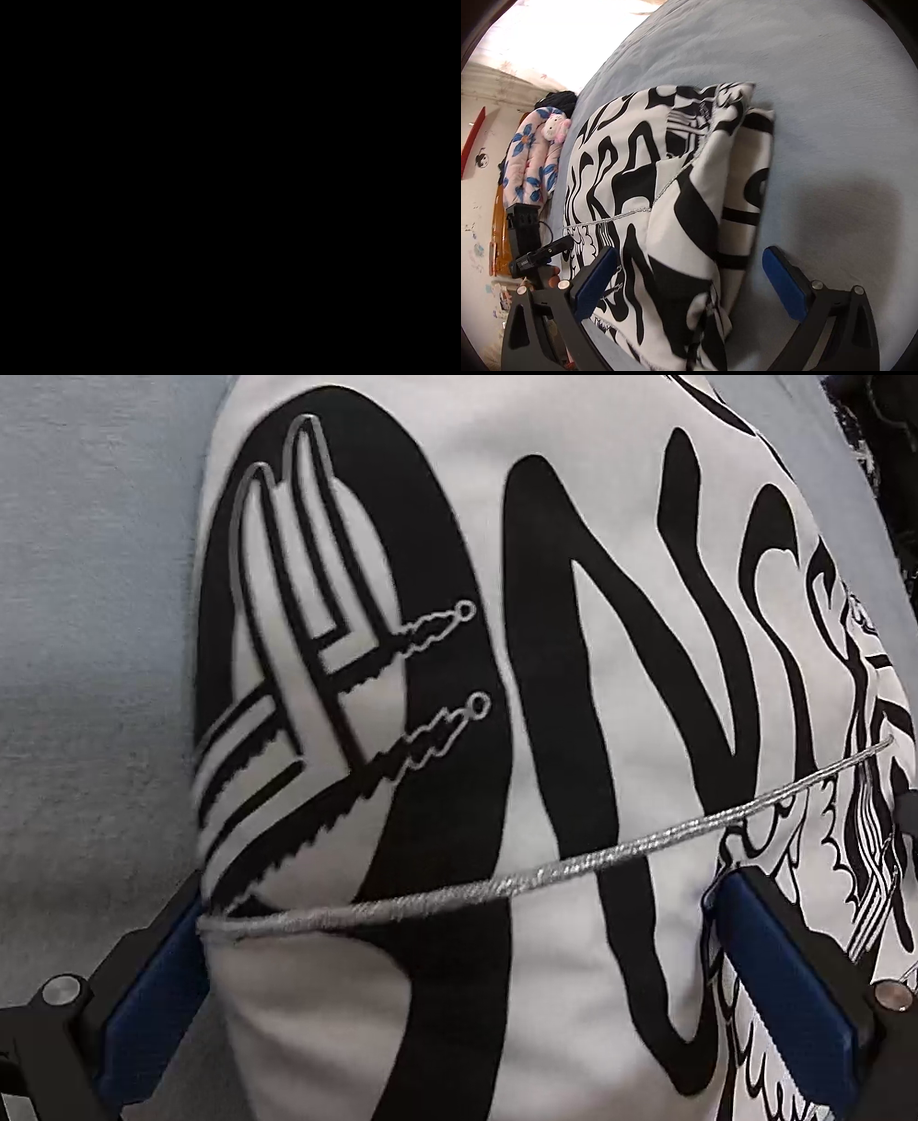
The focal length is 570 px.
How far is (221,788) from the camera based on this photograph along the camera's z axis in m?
0.079

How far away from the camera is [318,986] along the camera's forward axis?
7.4 centimetres

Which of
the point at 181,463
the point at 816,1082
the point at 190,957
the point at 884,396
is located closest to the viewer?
the point at 816,1082

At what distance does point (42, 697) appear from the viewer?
112 mm

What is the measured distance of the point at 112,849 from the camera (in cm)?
11.5

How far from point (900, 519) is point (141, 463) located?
1004 millimetres

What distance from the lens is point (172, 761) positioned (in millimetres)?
127

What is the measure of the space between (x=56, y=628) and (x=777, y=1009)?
17.9 cm

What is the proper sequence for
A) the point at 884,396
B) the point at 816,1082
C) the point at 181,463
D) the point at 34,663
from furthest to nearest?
the point at 884,396 → the point at 181,463 → the point at 34,663 → the point at 816,1082

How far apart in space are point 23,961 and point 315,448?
4.90 inches

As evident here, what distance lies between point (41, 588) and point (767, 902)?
0.598ft

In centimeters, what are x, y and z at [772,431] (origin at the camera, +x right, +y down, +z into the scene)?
(28.3, -28.2, 39.8)

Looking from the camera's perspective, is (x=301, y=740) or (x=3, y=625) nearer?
(x=301, y=740)

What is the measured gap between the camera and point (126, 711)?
12.4 cm

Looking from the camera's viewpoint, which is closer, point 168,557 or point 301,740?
point 301,740

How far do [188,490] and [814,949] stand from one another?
0.188m

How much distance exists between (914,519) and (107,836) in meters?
1.036

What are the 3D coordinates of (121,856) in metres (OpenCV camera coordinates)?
(-0.079, 0.026, 0.116)

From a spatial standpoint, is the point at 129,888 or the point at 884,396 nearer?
the point at 129,888

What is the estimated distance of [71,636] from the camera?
118mm

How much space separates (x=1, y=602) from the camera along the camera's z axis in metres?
0.108

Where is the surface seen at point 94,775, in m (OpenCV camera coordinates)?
(-0.087, 0.008, 0.116)

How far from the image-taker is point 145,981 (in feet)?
0.244
